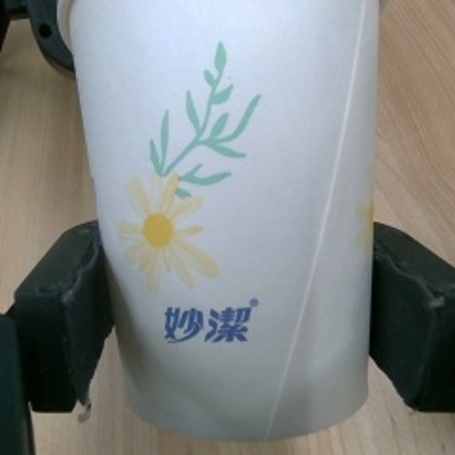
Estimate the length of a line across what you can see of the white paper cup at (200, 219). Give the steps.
Real span ≈ 5.0 cm
Edges: (99, 219), (370, 219)
Apparent span = 370 − 99 = 271 px
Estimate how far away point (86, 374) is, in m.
0.076
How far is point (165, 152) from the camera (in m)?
0.067
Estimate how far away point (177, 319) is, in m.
0.075
